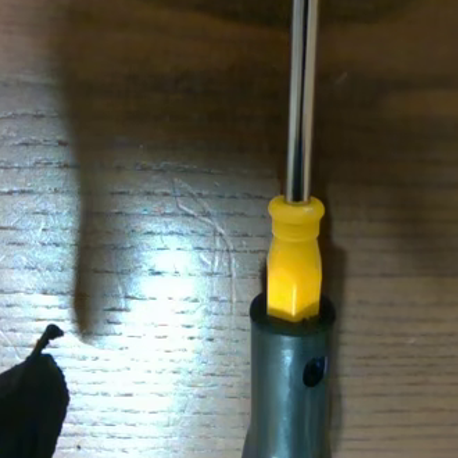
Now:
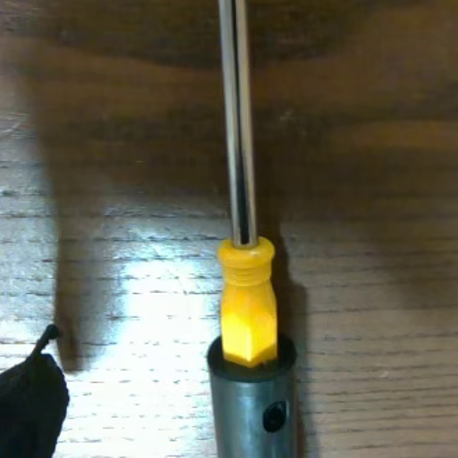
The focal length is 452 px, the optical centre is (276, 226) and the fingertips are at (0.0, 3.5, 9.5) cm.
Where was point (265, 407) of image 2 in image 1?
[306, 361]
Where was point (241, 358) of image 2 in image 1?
[285, 313]
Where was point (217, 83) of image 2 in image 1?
[281, 40]
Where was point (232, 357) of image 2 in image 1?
[276, 312]
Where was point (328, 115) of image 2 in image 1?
[383, 80]
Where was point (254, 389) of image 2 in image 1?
[297, 343]
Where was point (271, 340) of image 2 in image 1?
[314, 297]
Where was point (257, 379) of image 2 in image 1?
[300, 334]
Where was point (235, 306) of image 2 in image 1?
[282, 261]
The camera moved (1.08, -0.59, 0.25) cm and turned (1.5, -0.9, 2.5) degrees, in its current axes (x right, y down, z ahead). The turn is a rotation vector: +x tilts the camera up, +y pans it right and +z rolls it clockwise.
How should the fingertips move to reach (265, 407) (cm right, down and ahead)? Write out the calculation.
In image 1: (306, 361)
Lens distortion: small
Corrected for the turn = (306, 361) rotated by (-1.5, 0.9, -2.5) degrees = (320, 373)
Disparity in x = 320 - 265 = 55 px
Pixels from centre = 320 - 276 = 44 px
Depth = (focal length * move right - pixels from centre * move ahead) / disparity = (452 * 1.08 - 44 * 0.25) / 55 = (488.16 - 11) / 55 = 477.16 / 55 = 8.7 cm
Right of the camera = (x - centre x) * depth / focal length = (265 - 276) * 8.7 / 452 = -0.2 cm
Down from the camera = (y - centre y) * depth / focal length = (407 - 226) * 8.7 / 452 = 3.5 cm
From the fingertips = (right, down, depth) - fingertips = (-0.2, 3.5, 8.7) - (0.0, 3.5, 9.5) = (-0.2, 0.0, -0.8) cm
Between the fingers? yes
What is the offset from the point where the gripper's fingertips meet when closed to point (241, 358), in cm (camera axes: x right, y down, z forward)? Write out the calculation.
In image 1: (285, 313)
Lens distortion: small
Corrected for the turn = (285, 313) rotated by (-1.5, 0.9, -2.5) degrees = (296, 325)
Disparity in x = 296 - 241 = 55 px
Pixels from centre = 296 - 276 = 20 px
Depth = (focal length * move right - pixels from centre * move ahead) / disparity = (452 * 1.08 - 20 * 0.25) / 55 = (488.16 - 5) / 55 = 483.16 / 55 = 8.8 cm
Right of the camera = (x - centre x) * depth / focal length = (241 - 276) * 8.8 / 452 = -0.7 cm
Down from the camera = (y - centre y) * depth / focal length = (358 - 226) * 8.8 / 452 = 2.6 cm
From the fingertips = (right, down, depth) - fingertips = (-0.7, 2.6, 8.8) - (0.0, 3.5, 9.5) = (-0.7, -0.9, -0.7) cm
Between the fingers? maybe
